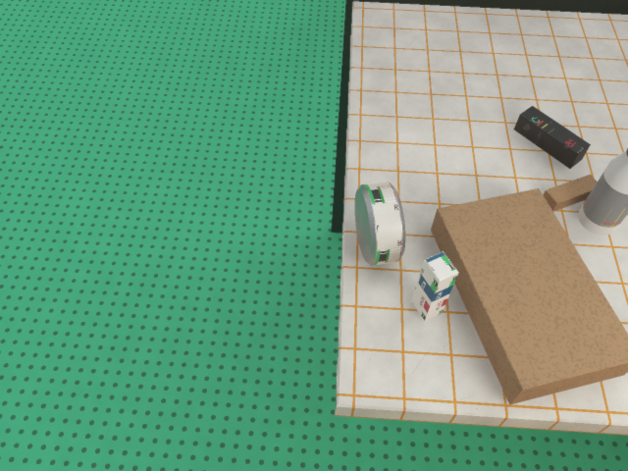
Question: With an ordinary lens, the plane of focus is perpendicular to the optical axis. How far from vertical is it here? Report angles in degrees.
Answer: About 55 degrees.

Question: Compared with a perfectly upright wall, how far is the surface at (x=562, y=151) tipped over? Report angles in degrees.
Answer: About 0 degrees.

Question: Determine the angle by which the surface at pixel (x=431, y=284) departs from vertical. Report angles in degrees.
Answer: About 0 degrees.

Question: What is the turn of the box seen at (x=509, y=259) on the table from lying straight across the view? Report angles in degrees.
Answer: About 76 degrees.

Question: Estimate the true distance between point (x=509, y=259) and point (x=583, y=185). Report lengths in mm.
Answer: About 166 mm.

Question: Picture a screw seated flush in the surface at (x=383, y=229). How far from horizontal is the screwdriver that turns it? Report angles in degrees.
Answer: About 47 degrees.

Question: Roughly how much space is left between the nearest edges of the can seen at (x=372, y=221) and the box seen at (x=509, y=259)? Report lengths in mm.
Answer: About 49 mm.

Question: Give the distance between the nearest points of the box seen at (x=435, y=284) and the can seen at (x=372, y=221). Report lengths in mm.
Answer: About 32 mm.

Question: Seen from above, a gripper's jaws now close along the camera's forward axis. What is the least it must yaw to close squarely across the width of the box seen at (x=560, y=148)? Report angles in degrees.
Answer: About 50 degrees.

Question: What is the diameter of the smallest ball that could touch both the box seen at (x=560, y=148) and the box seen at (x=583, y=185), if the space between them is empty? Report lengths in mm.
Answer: About 25 mm.

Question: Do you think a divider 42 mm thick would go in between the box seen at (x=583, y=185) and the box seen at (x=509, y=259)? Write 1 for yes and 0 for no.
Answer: 0

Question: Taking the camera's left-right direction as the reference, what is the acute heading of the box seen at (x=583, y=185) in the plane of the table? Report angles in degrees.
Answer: About 23 degrees.

